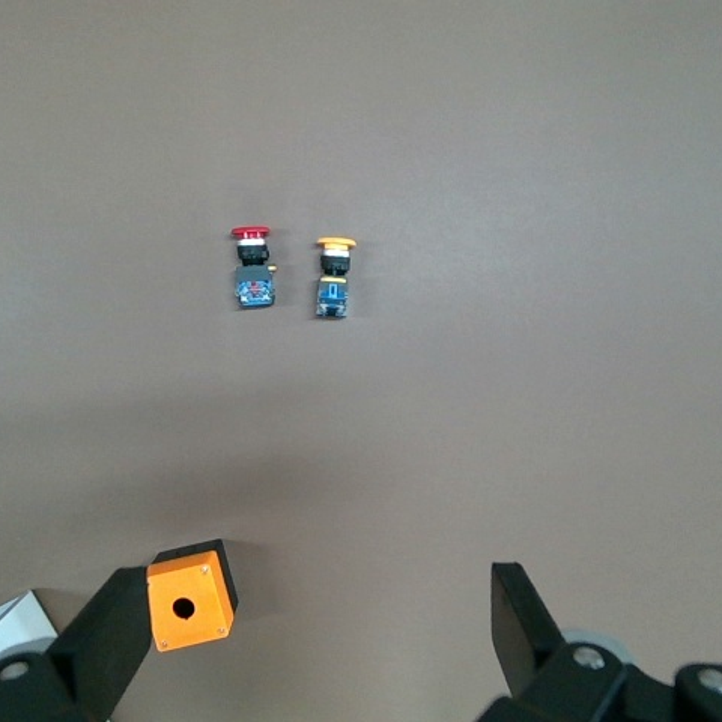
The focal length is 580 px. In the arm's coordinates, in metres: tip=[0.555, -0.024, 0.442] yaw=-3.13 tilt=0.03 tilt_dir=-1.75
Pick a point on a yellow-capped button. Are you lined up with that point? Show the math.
Yellow-capped button: pixel (333, 276)
Spot straight below the gripper: (341, 385)
Gap right in the image ≈ -0.006 m
Gap up in the image ≈ 0.111 m
Image right, in the arm's axes = (cos(yaw), sin(yaw)) = (cos(-3.13), sin(-3.13)) = (-1.000, -0.012)
Image up, in the arm's axes = (-sin(yaw), cos(yaw)) = (0.012, -1.000)
Move = gap right × image right + gap up × image up = -0.006 × (-1.000, -0.012) + 0.111 × (0.012, -1.000) = (0.007, -0.111) m
New position = tip + move = (0.555, -0.024) + (0.007, -0.111) = (0.562, -0.135) m
Length of the move = √(0.007² + (-0.111)²) = 0.111 m
Lined up (within 0.02 m)? 0.111 ≥ 0.02, so no
